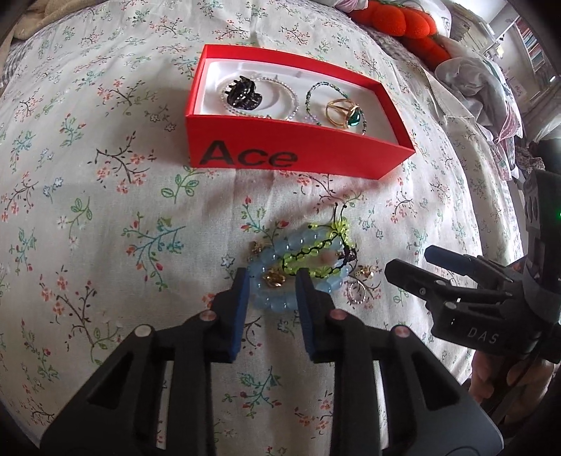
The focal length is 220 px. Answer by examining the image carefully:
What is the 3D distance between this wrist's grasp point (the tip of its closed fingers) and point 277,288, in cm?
1.6

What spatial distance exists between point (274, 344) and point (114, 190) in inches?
6.16

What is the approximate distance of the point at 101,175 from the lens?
0.122 meters

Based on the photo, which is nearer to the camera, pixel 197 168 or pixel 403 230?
pixel 197 168

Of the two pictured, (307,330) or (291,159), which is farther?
(291,159)

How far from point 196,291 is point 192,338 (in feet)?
0.224

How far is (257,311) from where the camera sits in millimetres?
137

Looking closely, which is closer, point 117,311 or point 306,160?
point 117,311

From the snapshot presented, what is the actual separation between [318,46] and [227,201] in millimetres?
346

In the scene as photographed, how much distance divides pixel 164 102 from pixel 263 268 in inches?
6.57

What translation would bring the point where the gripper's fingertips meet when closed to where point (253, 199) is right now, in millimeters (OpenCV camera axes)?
(-12, -50, 20)

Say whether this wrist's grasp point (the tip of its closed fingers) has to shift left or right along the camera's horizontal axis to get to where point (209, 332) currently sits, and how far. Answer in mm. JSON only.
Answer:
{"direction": "left", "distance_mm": 22}

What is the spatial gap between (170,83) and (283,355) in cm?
25.4

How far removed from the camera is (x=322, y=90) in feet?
0.538

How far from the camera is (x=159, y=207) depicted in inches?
5.33

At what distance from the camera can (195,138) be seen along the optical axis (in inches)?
4.77

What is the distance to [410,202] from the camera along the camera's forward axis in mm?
211

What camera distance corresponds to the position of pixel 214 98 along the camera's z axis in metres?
0.134

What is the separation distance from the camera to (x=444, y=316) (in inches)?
2.86

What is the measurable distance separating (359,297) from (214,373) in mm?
121

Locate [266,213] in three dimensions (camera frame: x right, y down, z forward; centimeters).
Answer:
(-0.4, -0.5, 15.5)

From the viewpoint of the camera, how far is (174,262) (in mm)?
128

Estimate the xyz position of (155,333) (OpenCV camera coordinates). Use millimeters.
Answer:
(-44, 43, 66)

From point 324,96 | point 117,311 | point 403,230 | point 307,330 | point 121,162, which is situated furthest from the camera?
point 403,230

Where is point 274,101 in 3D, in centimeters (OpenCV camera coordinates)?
(0.2, -9.3, 15.1)

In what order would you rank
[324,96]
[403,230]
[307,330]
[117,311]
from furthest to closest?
1. [403,230]
2. [324,96]
3. [117,311]
4. [307,330]

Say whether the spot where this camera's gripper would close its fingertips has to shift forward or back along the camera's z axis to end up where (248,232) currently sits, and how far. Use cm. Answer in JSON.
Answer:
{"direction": "forward", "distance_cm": 1.9}
